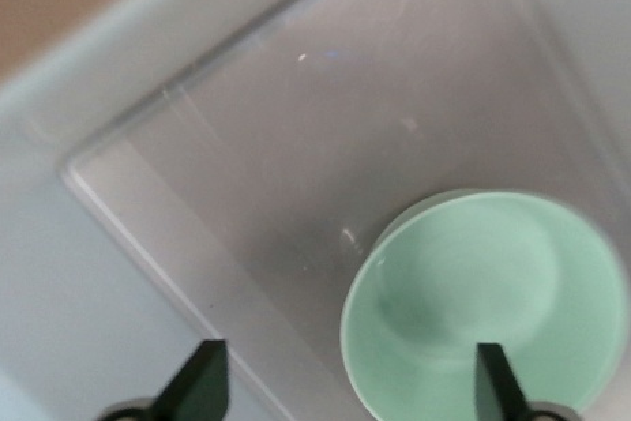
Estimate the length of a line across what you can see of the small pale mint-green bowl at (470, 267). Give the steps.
Physical size ≈ 12.3 cm
Edges: (347, 369), (616, 257)
Size in pixels = √((616 - 347)² + (369 - 257)²) = 291 px
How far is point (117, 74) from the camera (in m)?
0.177
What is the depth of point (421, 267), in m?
0.258
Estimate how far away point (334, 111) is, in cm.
23.9
